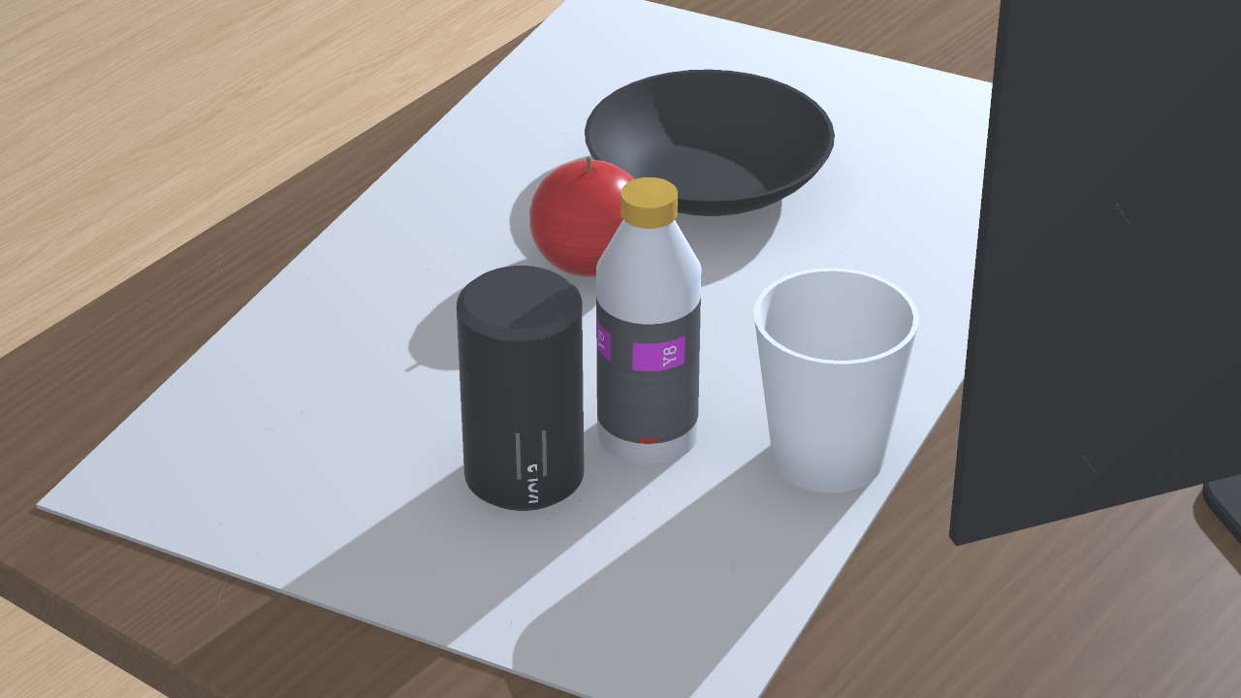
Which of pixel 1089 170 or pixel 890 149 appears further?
pixel 890 149

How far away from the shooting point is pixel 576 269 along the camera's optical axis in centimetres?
157.3

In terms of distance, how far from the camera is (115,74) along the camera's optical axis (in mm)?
3137

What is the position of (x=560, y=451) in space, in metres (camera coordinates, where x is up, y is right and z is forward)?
(-0.055, -0.032, 1.399)

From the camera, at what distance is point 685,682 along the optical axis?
4.299 feet

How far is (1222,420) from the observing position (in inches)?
50.75

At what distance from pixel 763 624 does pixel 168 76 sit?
1.949 m

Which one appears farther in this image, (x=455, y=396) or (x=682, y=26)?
(x=682, y=26)

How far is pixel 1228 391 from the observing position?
1279 millimetres

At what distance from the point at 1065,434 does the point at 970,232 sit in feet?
1.309

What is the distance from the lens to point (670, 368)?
1414 millimetres

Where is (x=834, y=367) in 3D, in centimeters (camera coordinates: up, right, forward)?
(-1.0, 11.2, 136.4)

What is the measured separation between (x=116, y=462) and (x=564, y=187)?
314 millimetres

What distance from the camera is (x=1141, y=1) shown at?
1.119 metres

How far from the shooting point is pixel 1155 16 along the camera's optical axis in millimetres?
1127

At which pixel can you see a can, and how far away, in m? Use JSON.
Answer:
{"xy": [522, 387], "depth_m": 1.364}

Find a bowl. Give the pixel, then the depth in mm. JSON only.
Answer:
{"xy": [714, 138], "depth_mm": 1718}

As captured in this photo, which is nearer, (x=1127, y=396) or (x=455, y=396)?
(x=1127, y=396)

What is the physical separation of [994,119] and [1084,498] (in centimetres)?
24.1
